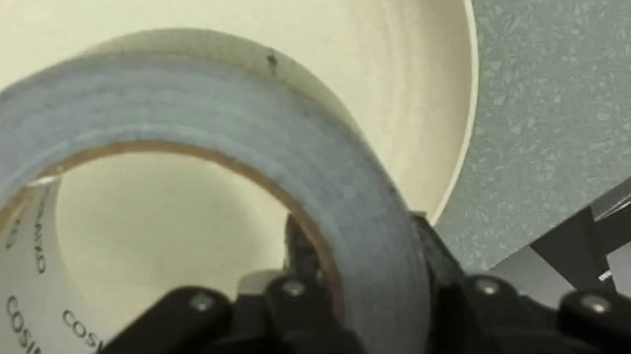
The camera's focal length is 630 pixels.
Relative to the camera, is the tape at <164, 97> nearer than the surface at <384, 34>? Answer yes or no. Answer: Yes
Tell me how far into the scene the surface at <564, 51> sits, measured from the camera. Answer: 0.306 meters
Depth estimate for the surface at <393, 126>, please. Answer: 0.280 meters
Camera distance of the surface at <457, 61>? Answer: 0.252 meters
So how far away from us is the surface at <339, 155> in this picture? Answer: 0.130 meters
At what distance from the camera does the surface at <124, 116> appear? Answer: 0.120 meters
Work out how far the surface at <411, 236> is from the camera's viewpoint. Answer: 0.139 meters
